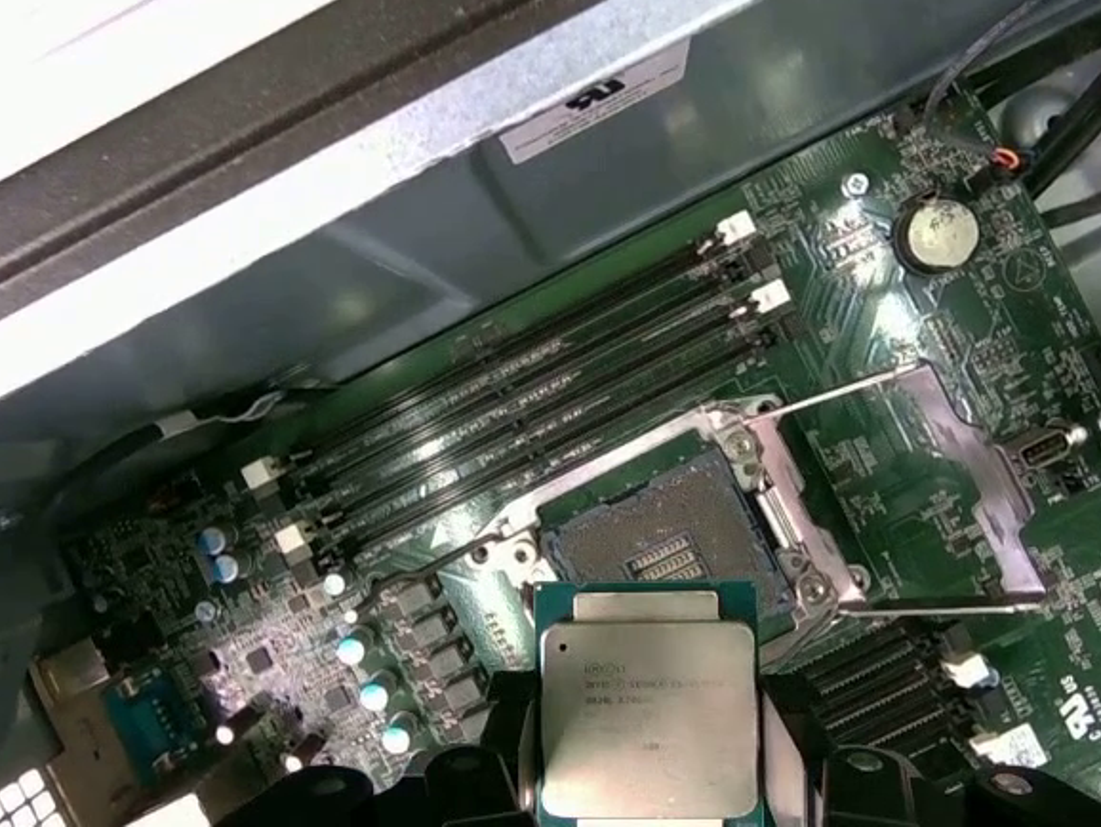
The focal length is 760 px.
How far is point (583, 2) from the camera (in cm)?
7.2
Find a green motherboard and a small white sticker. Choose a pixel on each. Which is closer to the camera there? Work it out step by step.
Green motherboard: at (341, 526), depth ~ 22.0 cm
Small white sticker: at (566, 126), depth ~ 11.5 cm
Compare the depths: 11.5 < 22.0
Answer: small white sticker
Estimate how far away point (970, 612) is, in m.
0.213
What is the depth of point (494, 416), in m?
0.221
